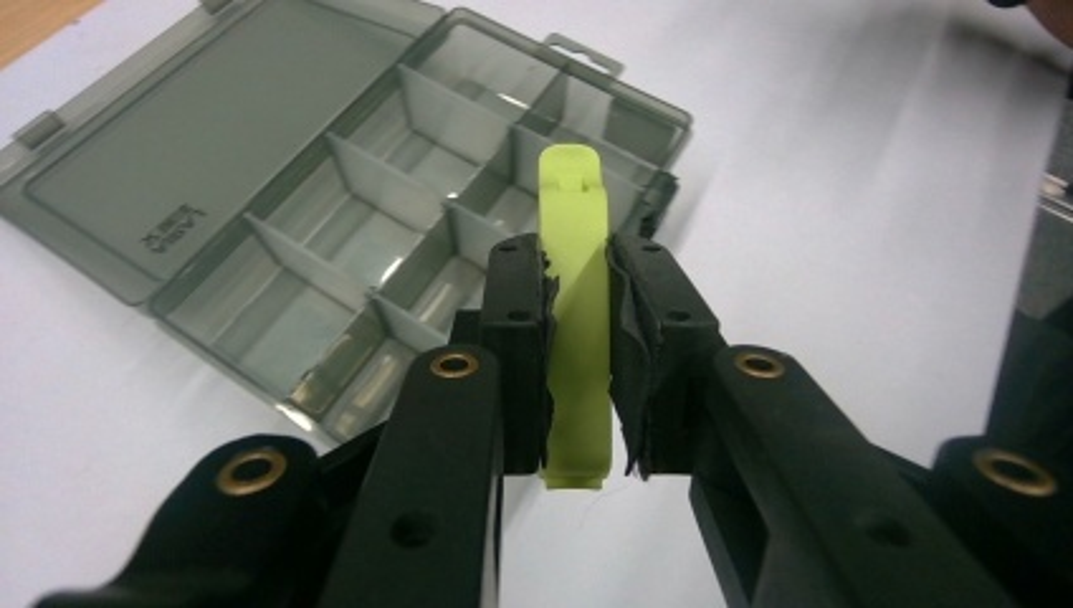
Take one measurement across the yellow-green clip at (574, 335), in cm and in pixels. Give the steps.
Actual span ≈ 6.7 cm
Edges: (572, 145), (576, 487)
Span in pixels = √((576 - 572)² + (487 - 145)²) = 342 px
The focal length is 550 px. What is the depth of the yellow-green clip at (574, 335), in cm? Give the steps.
Depth = focal length · actual span / span in pixels = 550 · 6.7 / 342 = 10.8 cm
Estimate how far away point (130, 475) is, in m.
0.209
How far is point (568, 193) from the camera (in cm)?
11.1
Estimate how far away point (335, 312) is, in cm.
24.1
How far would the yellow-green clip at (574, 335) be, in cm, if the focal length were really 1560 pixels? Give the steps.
Depth = focal length · actual span / span in pixels = 1560 · 6.7 / 342 = 30.6 cm
